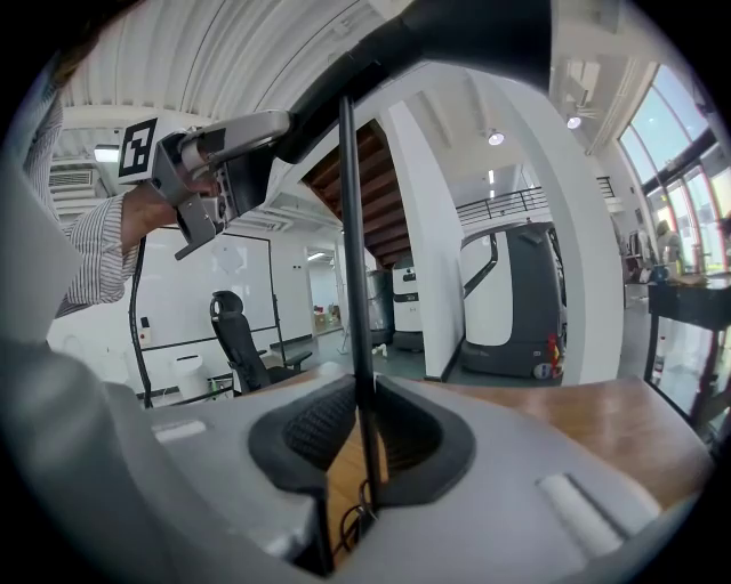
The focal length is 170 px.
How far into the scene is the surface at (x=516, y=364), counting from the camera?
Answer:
0.86 m.
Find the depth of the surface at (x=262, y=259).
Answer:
1.51 m.
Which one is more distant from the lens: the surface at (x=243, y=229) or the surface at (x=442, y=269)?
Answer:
The surface at (x=243, y=229).
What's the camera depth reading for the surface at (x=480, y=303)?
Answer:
1.07 m.
